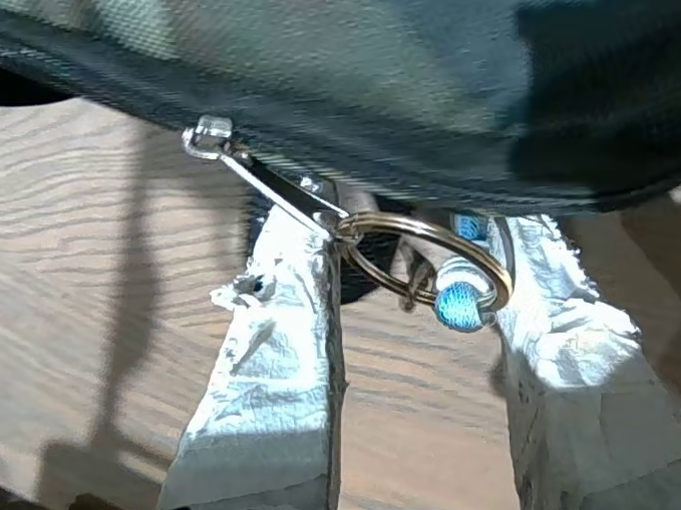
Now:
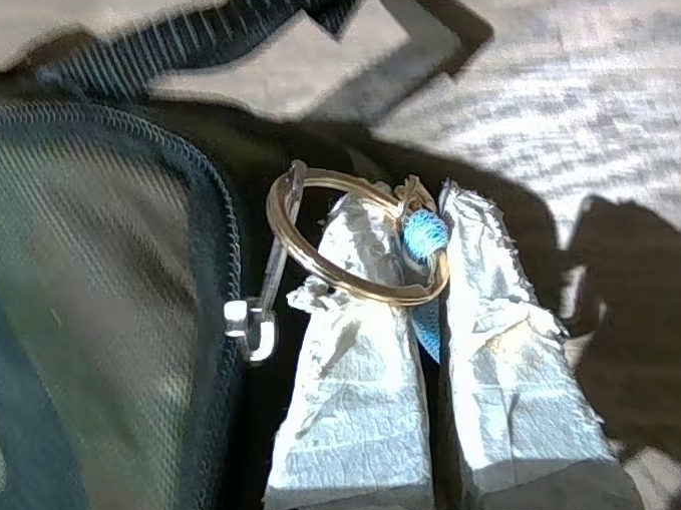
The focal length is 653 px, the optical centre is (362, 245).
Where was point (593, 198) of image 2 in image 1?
out of view
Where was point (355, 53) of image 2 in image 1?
out of view
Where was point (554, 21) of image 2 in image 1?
out of view
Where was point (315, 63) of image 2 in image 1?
out of view
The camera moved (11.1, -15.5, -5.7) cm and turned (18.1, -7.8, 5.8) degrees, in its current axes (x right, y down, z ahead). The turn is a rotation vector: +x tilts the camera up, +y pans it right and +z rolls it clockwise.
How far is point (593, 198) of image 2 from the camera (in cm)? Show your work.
In image 1: out of view, so can't triangulate
Depth ≈ 24.1 cm
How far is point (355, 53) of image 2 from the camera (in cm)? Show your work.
In image 1: out of view, so can't triangulate
Depth ≈ 27.8 cm
